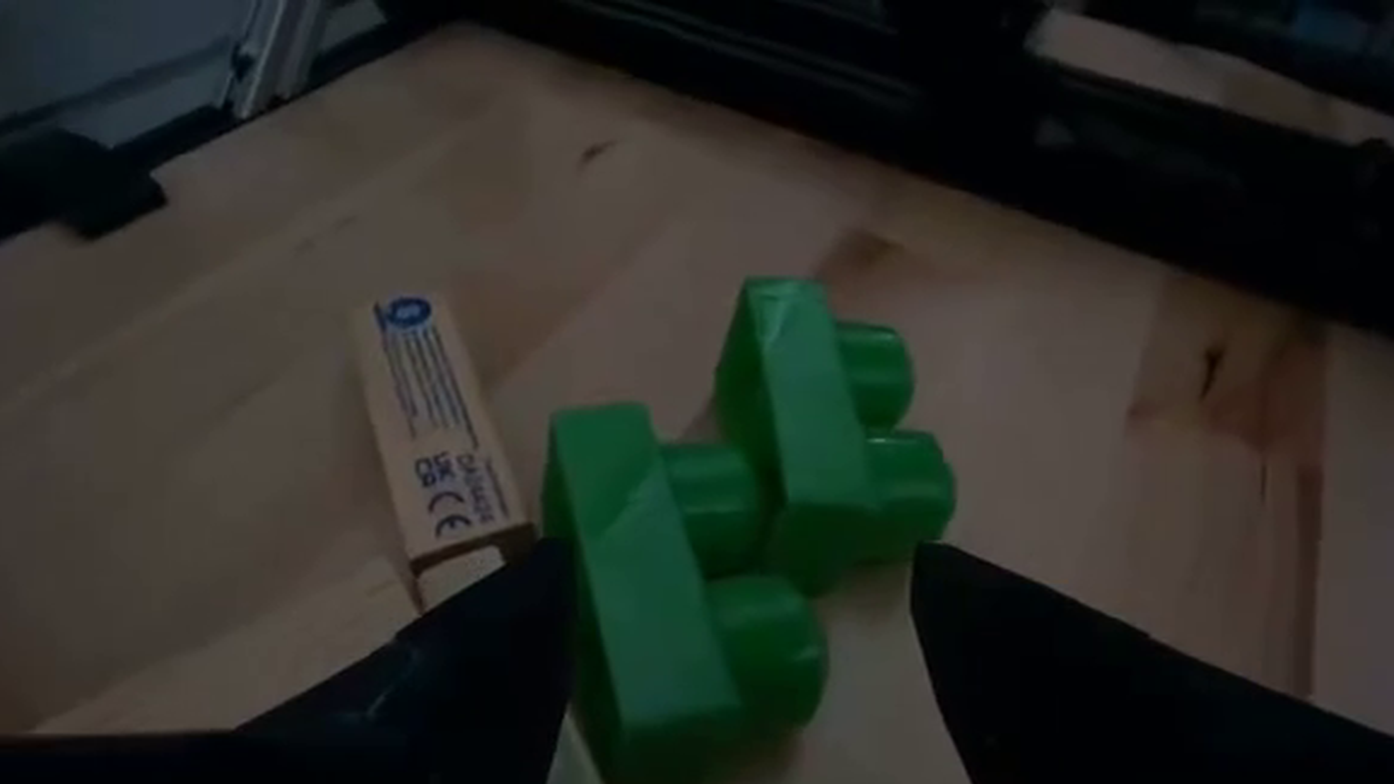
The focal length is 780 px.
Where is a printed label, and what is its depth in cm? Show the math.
Location: (425, 459)
Edges: (375, 440), (486, 407)
Size in the image = √((486 - 375)² + (440 - 407)²) = 116 px
Physical size ≈ 2.5 cm
Depth = focal length × physical size / size in the image = 780 × 2.5 / 116 = 16.8 cm
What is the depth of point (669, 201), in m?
0.250
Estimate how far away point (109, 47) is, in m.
0.257
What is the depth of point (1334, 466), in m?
0.193
